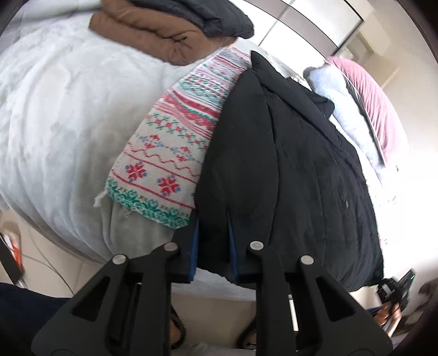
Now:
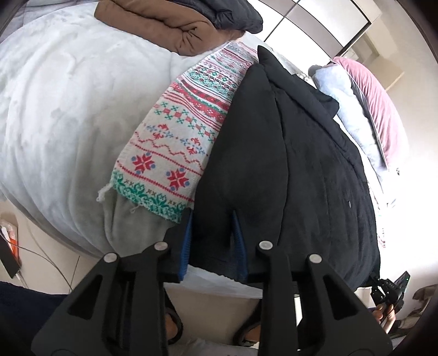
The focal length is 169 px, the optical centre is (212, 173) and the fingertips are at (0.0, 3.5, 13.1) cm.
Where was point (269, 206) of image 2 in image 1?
[260, 207]
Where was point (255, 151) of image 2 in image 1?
[244, 156]
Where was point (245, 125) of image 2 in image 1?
[234, 132]
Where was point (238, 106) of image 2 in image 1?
[229, 112]
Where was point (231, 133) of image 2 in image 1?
[223, 139]
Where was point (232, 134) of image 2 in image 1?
[223, 140]
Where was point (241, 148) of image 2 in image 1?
[230, 155]
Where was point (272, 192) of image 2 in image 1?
[262, 196]
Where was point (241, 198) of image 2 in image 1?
[233, 201]
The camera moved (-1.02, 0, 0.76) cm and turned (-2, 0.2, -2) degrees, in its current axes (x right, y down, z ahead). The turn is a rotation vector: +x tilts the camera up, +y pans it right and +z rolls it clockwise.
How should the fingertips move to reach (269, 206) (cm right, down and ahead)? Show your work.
Match in image 1: (260, 207)
Lens distortion: too large to triangulate
Estimated depth ≈ 14.9 cm
Right of the camera ≈ 5.3 cm
Down from the camera ≈ 3.1 cm
From the fingertips = (right, down, depth) − fingertips = (5.3, 3.1, 14.9) − (0.0, 3.5, 13.1) = (5.3, -0.4, 1.8) cm
Between the fingers? no
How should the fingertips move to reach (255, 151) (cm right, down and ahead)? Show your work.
Match in image 1: (244, 156)
Lens distortion: small
With the camera's turn undone = (244, 156) rotated by (2, -0.2, 2) degrees = (244, 151)
Disparity in x = 244 − 255 = -11 px
Pixels from centre = 244 − 212 = 32 px
Depth = (focal length × move right − pixels from centre × move ahead) / disparity = (169 × (-1.02) − 32 × 0.76) / (-11) = (-172.38 − 24.32) / (-11) = -196.7 / (-11) = 17.9 cm
Right of the camera = (x − centre x) × depth / focal length = (255 − 212) × 17.9 / 169 = 4.6 cm
Down from the camera = (y − centre y) × depth / focal length = (151 − 173) × 17.9 / 169 = -2.3 cm
From the fingertips = (right, down, depth) − fingertips = (4.6, -2.3, 17.9) − (0.0, 3.5, 13.1) = (4.6, -5.8, 4.8) cm
Between the fingers? no
